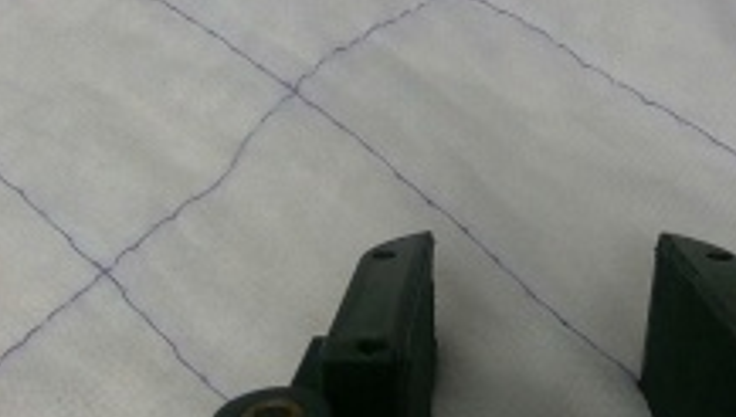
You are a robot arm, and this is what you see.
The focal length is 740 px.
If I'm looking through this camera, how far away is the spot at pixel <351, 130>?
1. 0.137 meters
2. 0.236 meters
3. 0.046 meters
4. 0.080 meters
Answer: 1
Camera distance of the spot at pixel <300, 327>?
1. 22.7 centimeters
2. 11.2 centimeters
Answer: 2
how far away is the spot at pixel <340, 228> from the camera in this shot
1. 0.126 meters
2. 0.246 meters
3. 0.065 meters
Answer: 1
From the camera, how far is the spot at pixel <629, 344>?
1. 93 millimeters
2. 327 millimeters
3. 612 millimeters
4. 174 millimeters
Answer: 1
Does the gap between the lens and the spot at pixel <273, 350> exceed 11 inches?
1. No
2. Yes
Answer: 1
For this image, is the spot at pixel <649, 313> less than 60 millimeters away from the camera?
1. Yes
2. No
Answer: 2
